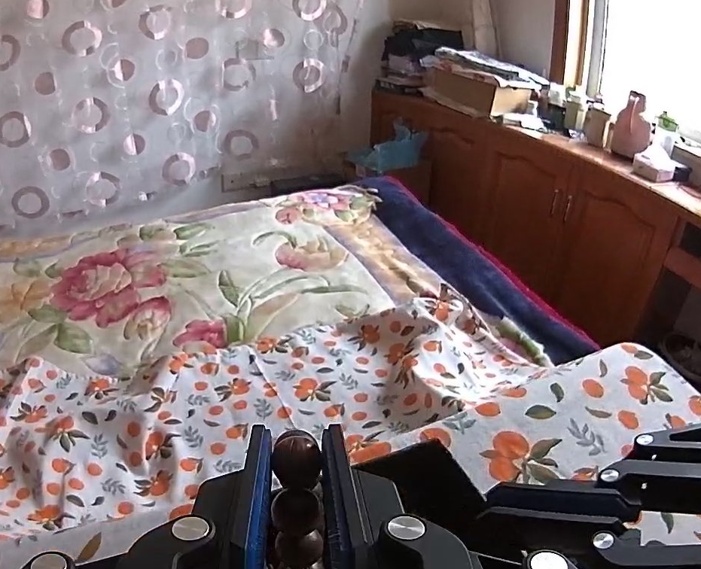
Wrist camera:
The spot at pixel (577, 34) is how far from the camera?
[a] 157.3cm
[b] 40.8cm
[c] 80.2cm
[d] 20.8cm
[a] 157.3cm
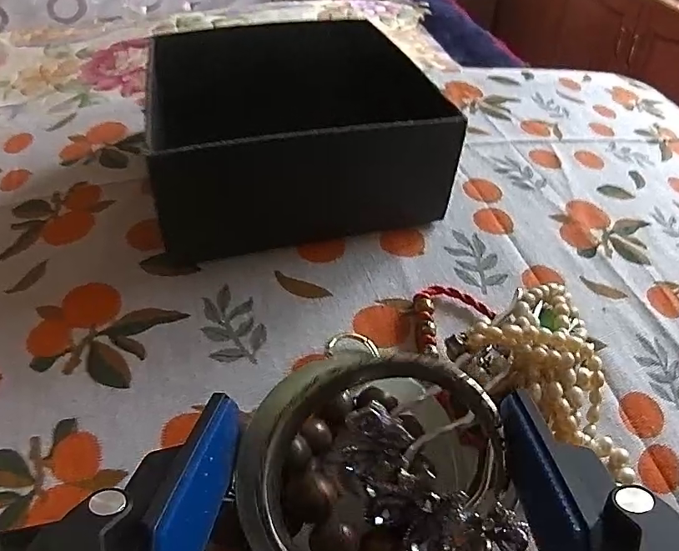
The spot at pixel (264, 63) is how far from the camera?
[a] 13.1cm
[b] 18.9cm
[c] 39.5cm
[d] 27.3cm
[d] 27.3cm
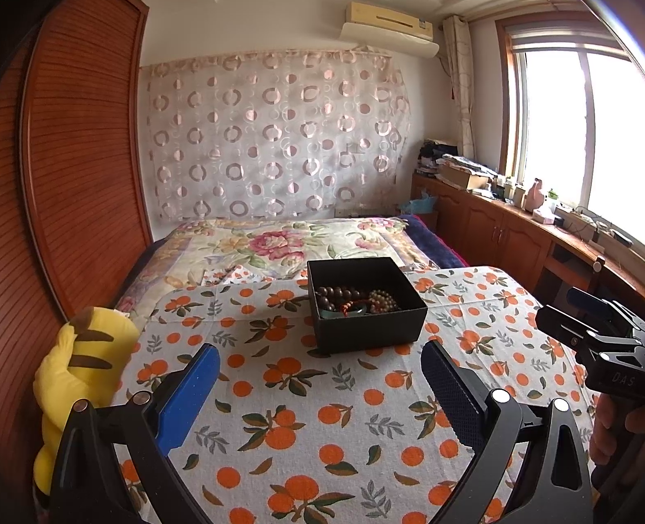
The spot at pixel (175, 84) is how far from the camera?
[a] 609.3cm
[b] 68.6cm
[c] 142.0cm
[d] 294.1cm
[c] 142.0cm
